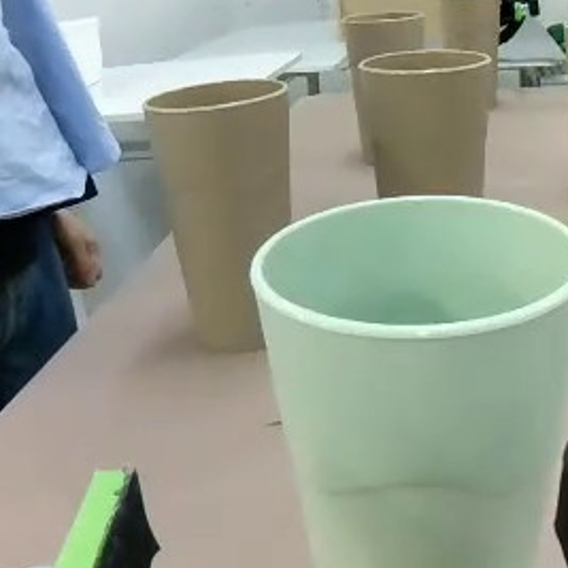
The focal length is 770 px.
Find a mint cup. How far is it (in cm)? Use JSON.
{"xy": [422, 445], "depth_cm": 17.0}
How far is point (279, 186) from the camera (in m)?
0.460
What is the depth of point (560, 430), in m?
0.191
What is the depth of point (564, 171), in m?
0.738
